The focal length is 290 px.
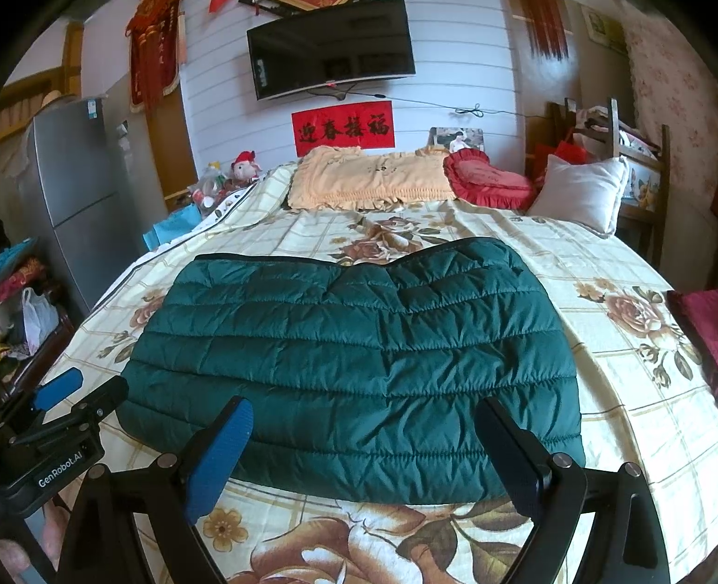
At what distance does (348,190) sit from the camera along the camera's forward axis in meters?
1.041

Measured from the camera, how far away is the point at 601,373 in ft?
0.727

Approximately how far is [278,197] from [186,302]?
2.982ft

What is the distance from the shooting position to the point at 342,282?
0.914ft

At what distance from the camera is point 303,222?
2.537 ft

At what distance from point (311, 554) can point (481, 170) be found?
3.978ft

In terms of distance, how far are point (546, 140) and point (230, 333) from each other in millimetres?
1466

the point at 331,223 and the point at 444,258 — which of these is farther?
the point at 331,223

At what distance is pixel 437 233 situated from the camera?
609mm

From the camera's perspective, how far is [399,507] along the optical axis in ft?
0.549

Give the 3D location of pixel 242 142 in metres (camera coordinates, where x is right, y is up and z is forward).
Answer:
(-0.598, 0.792, 1.262)

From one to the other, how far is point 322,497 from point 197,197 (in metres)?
1.368

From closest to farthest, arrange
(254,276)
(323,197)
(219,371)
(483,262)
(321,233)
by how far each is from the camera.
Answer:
(219,371)
(483,262)
(254,276)
(321,233)
(323,197)

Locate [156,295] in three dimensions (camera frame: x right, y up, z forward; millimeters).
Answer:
(-463, 3, 536)

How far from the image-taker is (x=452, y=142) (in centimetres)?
113.4

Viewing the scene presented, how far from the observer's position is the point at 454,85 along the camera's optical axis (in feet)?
3.259

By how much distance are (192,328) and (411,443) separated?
222mm

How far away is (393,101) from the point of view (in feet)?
3.592

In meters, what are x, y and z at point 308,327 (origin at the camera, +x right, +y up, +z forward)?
(-0.040, -0.028, 0.221)

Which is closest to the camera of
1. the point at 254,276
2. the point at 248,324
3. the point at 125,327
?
the point at 248,324

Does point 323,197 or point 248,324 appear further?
point 323,197

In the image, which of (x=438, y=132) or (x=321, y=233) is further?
(x=438, y=132)

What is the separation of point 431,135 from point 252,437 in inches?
53.24
